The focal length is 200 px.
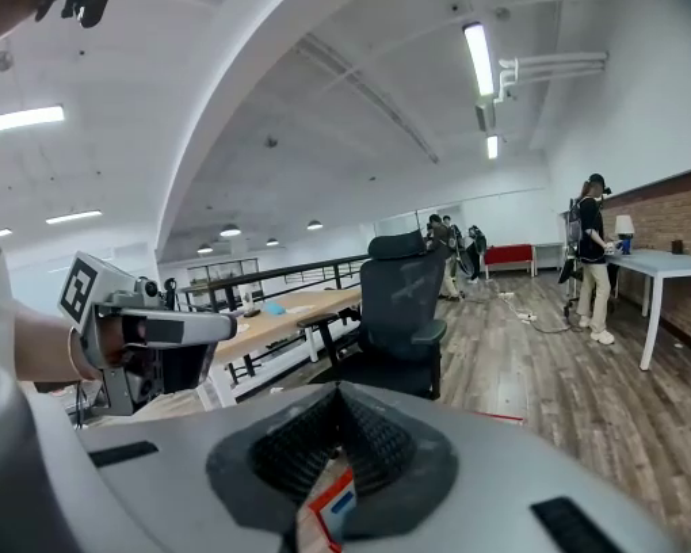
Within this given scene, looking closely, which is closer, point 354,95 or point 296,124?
point 354,95

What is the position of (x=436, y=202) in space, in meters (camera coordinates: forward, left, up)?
(5.642, -2.708, 2.195)

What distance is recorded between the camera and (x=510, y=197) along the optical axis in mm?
4450

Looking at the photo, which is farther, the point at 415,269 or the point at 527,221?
the point at 527,221

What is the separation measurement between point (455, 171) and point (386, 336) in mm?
6069

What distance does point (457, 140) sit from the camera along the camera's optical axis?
4004 mm

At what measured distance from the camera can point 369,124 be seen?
3.159 meters

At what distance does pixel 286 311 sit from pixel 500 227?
19.537ft

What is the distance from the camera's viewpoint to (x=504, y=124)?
296.8 centimetres

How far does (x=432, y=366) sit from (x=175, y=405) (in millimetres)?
2155

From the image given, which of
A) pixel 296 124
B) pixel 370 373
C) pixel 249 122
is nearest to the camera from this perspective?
pixel 370 373

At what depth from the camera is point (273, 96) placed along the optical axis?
2.114 meters

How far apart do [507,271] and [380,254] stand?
19.171 feet

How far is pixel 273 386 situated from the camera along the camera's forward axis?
1653 millimetres

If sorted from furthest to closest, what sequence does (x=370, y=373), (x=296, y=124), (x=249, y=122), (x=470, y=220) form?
(x=470, y=220)
(x=296, y=124)
(x=249, y=122)
(x=370, y=373)

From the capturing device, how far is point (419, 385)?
787mm

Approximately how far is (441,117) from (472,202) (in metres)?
2.841

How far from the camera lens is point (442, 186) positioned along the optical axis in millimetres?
5516

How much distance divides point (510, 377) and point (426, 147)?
4960mm

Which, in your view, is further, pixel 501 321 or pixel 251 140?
pixel 251 140

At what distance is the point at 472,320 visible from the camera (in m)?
2.432

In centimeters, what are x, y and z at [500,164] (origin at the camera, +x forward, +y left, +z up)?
(442.0, -418.4, 303.6)

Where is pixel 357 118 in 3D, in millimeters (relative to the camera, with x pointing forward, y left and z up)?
(2963, -204, 2644)
